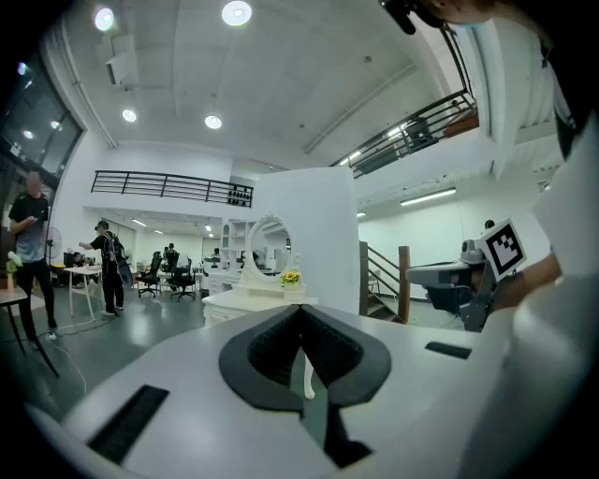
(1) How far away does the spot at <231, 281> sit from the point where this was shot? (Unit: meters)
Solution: 2.43
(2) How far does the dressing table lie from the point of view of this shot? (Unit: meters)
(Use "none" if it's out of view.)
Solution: 1.09
